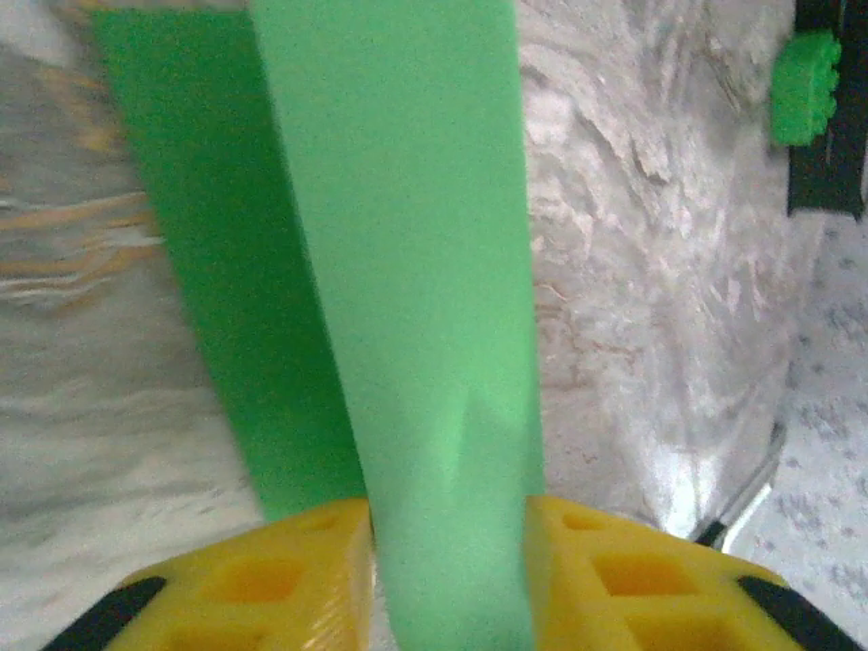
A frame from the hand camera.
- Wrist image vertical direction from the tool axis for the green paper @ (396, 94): Up.
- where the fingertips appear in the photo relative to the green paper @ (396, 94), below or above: Below.
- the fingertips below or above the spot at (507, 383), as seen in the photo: Below.
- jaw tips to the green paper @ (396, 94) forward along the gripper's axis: 0.7 in.
